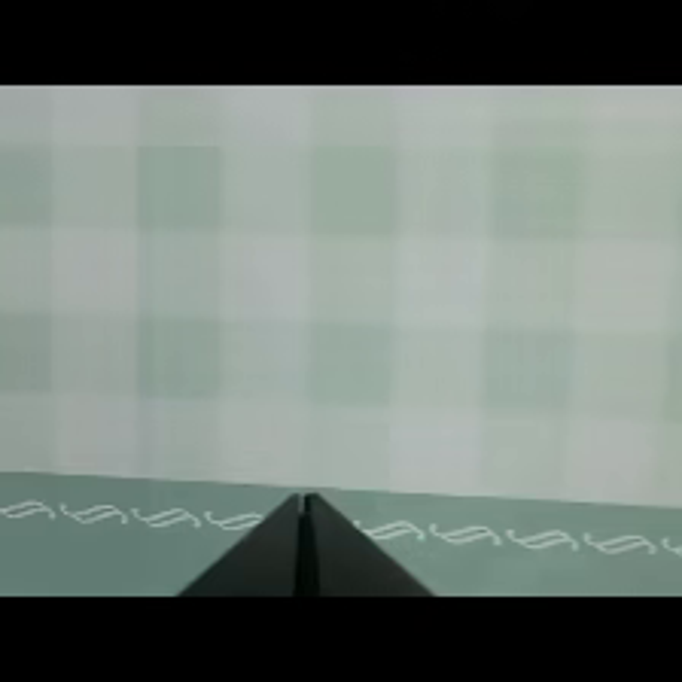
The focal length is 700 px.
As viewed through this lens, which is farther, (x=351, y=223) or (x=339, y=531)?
(x=351, y=223)

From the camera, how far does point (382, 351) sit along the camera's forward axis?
1.107 feet

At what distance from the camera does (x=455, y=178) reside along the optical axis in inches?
12.83

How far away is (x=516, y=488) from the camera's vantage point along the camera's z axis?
1.131 ft

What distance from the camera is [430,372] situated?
1.107 ft

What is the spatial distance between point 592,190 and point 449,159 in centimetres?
6.7

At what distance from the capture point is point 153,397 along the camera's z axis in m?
0.346

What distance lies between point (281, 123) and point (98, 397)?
160mm

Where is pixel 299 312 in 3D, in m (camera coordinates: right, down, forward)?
(0.002, -0.032, 0.338)

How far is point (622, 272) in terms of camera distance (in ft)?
1.071

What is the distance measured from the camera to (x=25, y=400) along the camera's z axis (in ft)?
1.146

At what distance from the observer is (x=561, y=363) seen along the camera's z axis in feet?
1.094

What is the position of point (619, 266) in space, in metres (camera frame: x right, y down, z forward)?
(0.151, -0.052, 0.326)

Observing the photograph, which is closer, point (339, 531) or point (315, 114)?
point (339, 531)

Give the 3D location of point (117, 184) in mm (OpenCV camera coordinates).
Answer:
(-86, -94, 338)

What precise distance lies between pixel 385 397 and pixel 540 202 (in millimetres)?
116

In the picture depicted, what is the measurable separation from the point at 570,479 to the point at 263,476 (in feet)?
0.493

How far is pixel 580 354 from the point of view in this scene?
0.332 meters

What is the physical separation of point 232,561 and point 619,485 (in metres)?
0.257

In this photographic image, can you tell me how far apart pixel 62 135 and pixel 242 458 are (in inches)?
7.05

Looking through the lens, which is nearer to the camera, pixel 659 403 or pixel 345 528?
pixel 345 528
